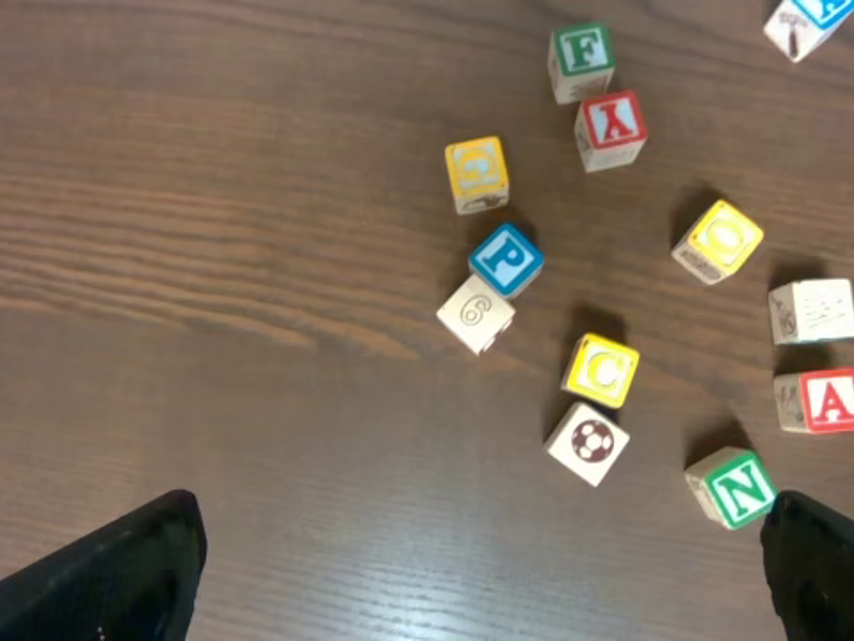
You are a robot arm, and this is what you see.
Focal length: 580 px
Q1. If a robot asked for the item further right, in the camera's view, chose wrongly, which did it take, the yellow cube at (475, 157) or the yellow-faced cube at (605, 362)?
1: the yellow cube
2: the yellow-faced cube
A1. 1

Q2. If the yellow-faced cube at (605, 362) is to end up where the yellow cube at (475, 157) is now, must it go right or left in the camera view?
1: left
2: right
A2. 1

